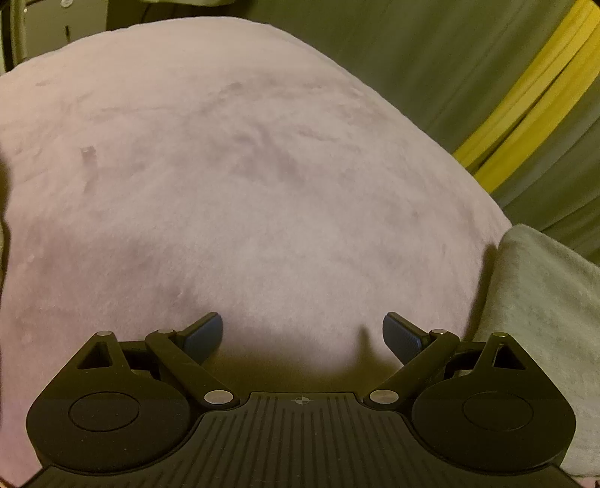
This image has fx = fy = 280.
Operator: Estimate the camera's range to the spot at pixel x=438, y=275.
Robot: 9.4 in
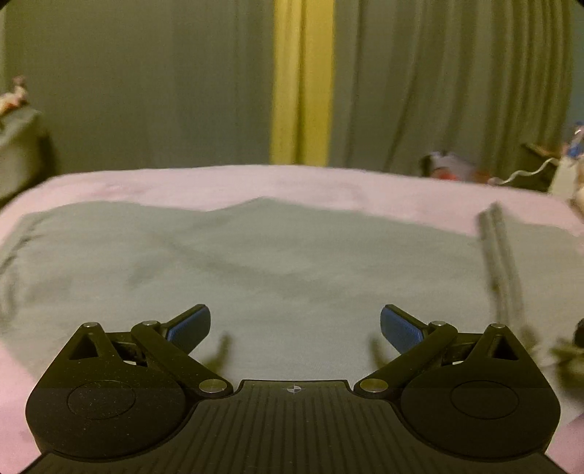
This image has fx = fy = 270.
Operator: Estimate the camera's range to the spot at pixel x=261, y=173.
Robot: 15.9 in
